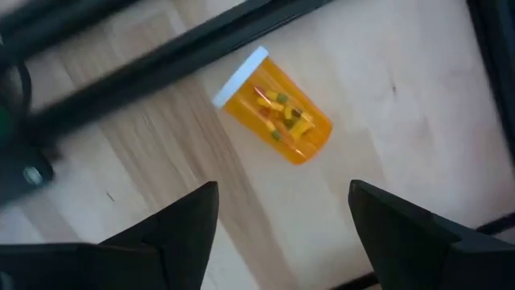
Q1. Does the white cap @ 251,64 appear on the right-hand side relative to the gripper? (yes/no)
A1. no

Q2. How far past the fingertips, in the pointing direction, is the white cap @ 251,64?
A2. 5.6 centimetres

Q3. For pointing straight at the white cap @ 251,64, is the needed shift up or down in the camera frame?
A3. up

